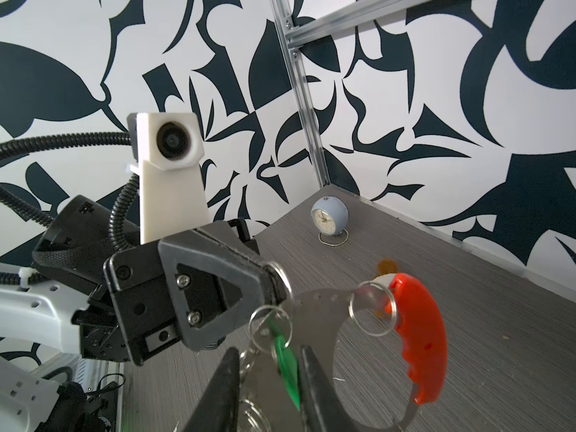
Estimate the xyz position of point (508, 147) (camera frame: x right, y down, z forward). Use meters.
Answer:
(0.328, -0.096, 0.389)

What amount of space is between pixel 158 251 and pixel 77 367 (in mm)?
712

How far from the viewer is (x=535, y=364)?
340 mm

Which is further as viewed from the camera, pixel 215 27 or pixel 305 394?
pixel 215 27

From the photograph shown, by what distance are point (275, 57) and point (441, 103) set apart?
427mm

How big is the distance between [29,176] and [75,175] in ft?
0.257

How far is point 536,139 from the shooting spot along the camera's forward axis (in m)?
0.359

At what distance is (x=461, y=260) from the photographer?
0.478 meters

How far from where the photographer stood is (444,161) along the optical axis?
0.483 m

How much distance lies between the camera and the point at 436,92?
1.419ft

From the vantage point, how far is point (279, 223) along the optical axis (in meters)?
0.744

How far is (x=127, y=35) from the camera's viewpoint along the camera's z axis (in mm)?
479

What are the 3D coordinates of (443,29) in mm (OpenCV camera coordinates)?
(228, -257, 378)

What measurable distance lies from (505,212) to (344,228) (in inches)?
11.76

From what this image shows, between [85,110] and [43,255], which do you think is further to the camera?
[85,110]

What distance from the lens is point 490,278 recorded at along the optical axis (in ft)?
1.437

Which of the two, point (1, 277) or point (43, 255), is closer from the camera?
point (43, 255)

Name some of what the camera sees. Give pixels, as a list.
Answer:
- key (285,359)
